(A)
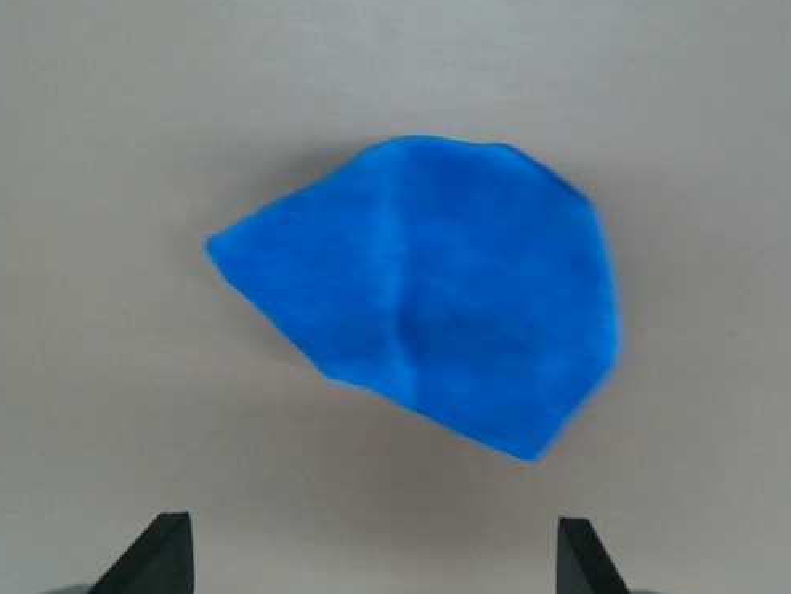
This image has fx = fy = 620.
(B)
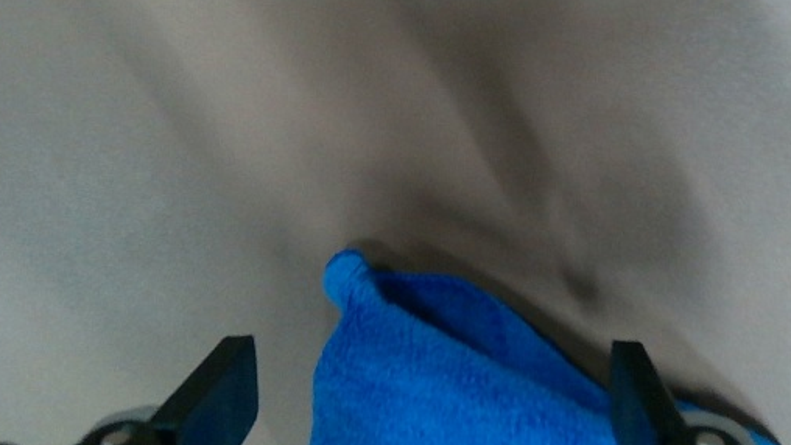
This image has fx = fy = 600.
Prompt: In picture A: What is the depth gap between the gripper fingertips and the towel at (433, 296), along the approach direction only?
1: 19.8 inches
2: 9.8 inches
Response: 2

